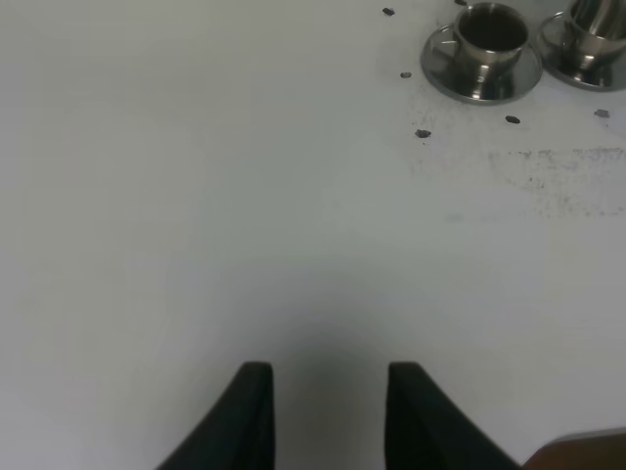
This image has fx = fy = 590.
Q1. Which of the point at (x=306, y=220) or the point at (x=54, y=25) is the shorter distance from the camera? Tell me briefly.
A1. Looks like the point at (x=306, y=220).

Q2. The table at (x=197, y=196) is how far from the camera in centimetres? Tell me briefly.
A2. Maybe 40.9cm.

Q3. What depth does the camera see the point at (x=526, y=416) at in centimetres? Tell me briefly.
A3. It's 33.1cm away.

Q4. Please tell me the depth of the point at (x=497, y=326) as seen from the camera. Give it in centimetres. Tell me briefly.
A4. About 36.1cm.

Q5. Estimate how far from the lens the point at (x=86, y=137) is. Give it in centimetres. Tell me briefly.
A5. It's roughly 43.5cm from the lens.

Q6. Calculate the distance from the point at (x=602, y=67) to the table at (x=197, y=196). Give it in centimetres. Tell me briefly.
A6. Around 33.7cm, point to point.

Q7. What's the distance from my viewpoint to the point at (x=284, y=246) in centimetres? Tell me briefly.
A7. The camera is 38.9cm from the point at (x=284, y=246).

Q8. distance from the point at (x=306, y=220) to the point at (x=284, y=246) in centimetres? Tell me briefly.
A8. About 2.6cm, straight-line.

